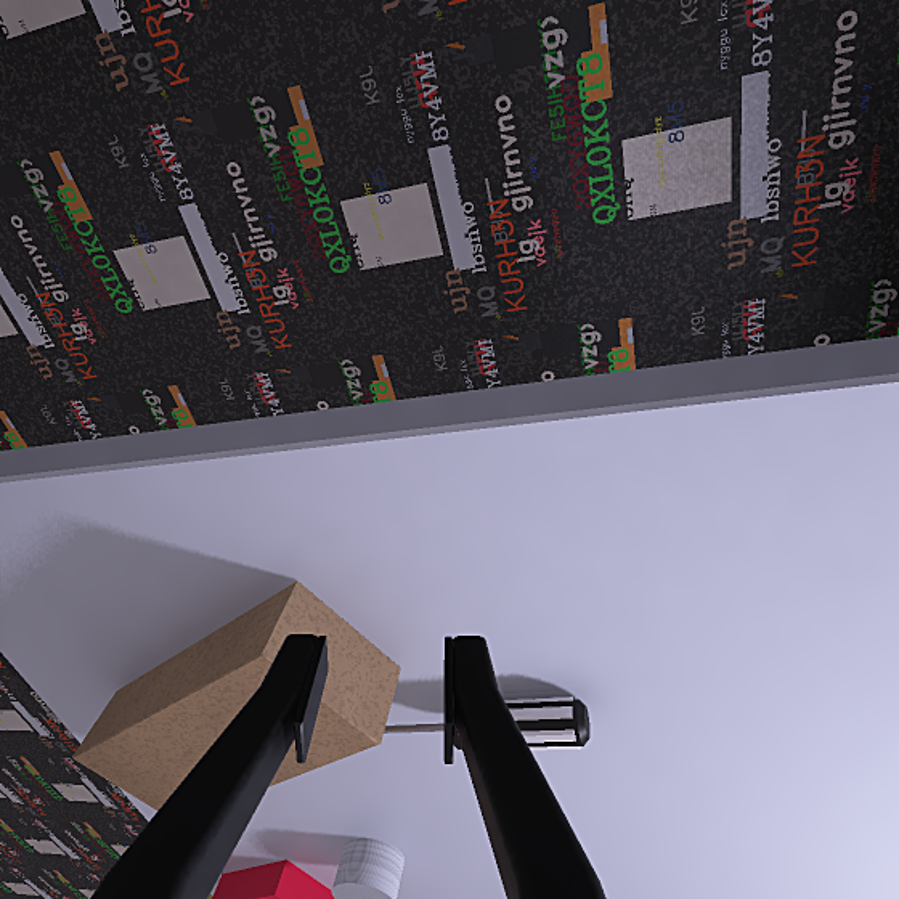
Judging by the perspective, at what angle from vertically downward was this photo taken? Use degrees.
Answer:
35 deg.
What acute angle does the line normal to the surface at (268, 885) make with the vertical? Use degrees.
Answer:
89 deg.
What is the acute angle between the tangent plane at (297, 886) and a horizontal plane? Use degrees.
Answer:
90 deg.
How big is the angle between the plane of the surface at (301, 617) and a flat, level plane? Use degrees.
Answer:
90 deg.
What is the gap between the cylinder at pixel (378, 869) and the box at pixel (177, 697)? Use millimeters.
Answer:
115 millimeters.
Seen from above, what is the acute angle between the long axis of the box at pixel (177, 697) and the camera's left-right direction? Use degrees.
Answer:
41 deg.
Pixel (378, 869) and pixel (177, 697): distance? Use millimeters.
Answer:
213 millimeters.
